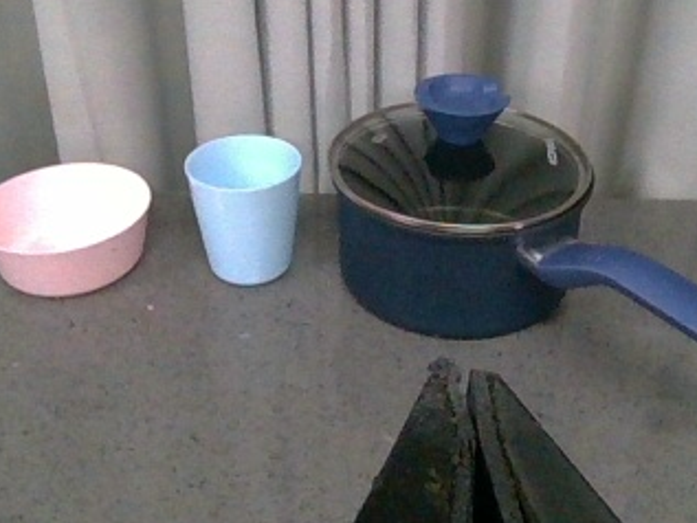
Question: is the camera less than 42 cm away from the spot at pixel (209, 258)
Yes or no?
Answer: No.

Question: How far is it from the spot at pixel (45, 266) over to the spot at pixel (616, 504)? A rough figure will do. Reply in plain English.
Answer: Straight-line distance, the spot at pixel (45, 266) to the spot at pixel (616, 504): 37 cm.

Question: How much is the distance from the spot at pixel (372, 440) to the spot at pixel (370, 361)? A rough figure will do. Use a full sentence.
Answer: The Euclidean distance from the spot at pixel (372, 440) to the spot at pixel (370, 361) measures 7 cm.

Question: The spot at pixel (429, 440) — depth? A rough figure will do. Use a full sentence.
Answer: From the lens, the spot at pixel (429, 440) is about 8 cm away.

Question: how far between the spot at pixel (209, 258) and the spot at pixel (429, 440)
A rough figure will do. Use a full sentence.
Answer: The vector from the spot at pixel (209, 258) to the spot at pixel (429, 440) has a length of 53 cm.

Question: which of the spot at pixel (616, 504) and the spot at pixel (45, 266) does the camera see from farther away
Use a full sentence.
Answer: Between the spot at pixel (616, 504) and the spot at pixel (45, 266), the more distant from the lens is the spot at pixel (45, 266).

